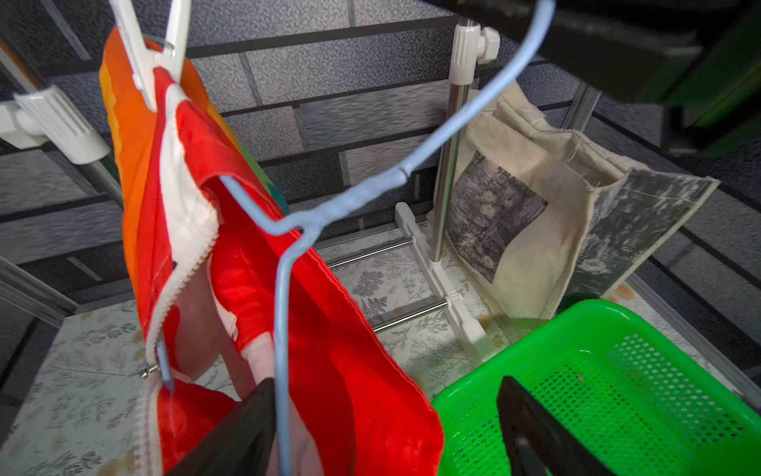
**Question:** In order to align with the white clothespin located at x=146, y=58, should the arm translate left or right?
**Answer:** left

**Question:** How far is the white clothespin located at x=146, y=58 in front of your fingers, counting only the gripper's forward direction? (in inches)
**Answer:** approx. 3.1 in

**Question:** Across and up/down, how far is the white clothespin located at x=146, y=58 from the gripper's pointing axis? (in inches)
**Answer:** left by 4.2 in; up by 4.0 in

